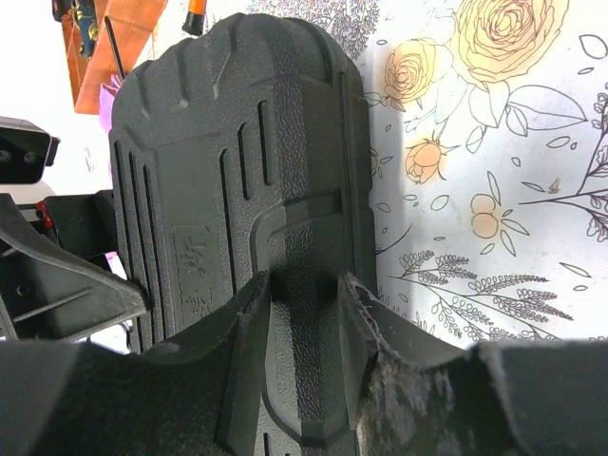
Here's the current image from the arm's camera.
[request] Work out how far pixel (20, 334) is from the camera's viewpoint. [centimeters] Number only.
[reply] 20.5
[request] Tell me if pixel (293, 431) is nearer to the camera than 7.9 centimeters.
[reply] No.
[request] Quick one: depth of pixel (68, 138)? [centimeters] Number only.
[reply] 69.4
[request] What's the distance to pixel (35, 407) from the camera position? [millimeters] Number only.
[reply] 30
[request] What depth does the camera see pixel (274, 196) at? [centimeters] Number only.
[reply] 13.9
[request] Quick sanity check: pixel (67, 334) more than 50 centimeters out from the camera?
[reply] No.
